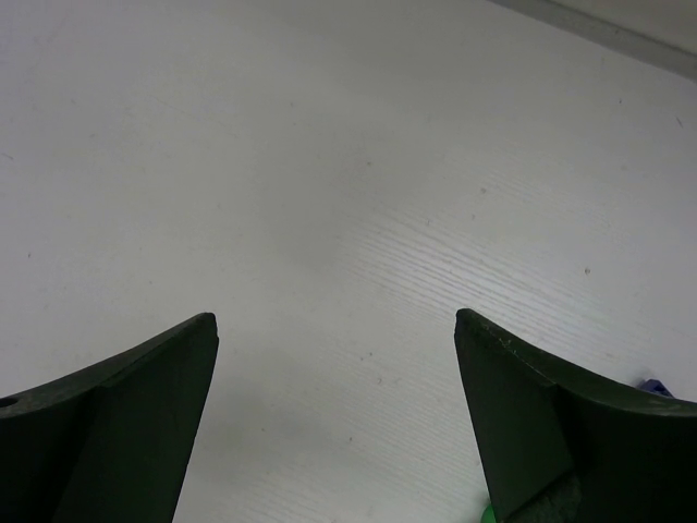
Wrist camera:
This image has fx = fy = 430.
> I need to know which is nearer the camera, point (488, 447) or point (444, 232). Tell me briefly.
Point (488, 447) and point (444, 232) differ in depth, and the closer of them is point (488, 447).
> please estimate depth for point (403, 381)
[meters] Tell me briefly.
In camera coordinates, point (403, 381) has a depth of 0.296 metres.
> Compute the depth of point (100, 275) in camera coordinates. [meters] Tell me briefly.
Point (100, 275) lies at roughly 0.314 metres from the camera.
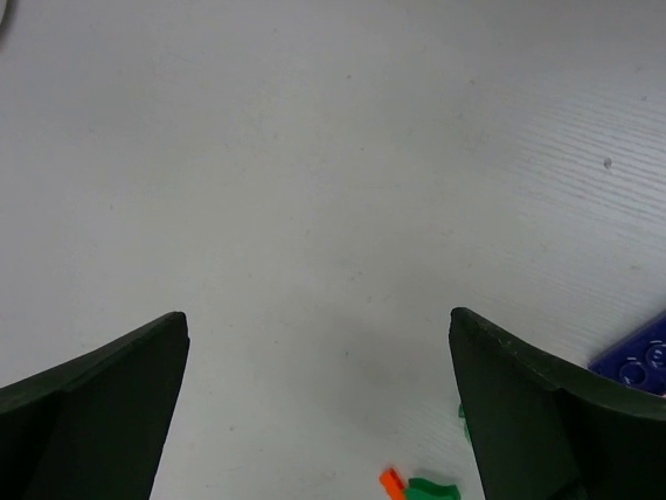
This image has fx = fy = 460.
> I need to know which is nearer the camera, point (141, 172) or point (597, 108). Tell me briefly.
Point (141, 172) and point (597, 108) differ in depth, and the closer of them is point (597, 108).
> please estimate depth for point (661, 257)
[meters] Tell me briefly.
In camera coordinates, point (661, 257) has a depth of 0.247 metres.
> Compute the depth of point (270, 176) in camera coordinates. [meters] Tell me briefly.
Point (270, 176) lies at roughly 0.358 metres from the camera.
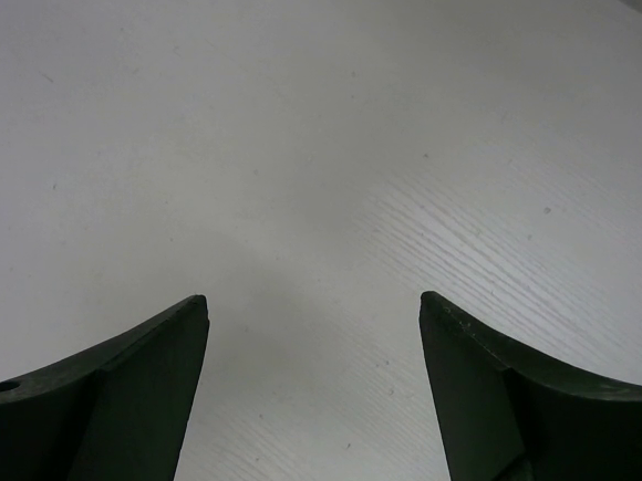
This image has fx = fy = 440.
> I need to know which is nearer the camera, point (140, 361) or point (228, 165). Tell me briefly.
Point (140, 361) and point (228, 165) differ in depth, and the closer of them is point (140, 361).
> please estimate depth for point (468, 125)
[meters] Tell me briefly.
In camera coordinates, point (468, 125) has a depth of 0.291 metres.
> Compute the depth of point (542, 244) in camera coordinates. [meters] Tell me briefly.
Point (542, 244) lies at roughly 0.279 metres from the camera.
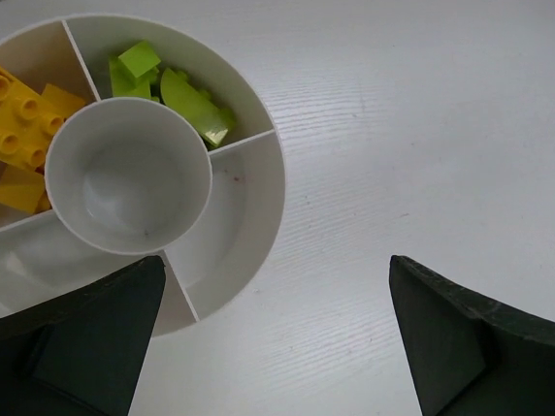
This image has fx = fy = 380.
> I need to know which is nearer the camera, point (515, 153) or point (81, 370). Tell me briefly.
Point (515, 153) and point (81, 370) differ in depth, and the closer of them is point (81, 370).
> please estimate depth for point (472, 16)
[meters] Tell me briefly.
In camera coordinates, point (472, 16) has a depth of 0.371 metres.
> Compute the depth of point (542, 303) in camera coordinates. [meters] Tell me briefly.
Point (542, 303) lies at roughly 0.407 metres from the camera.
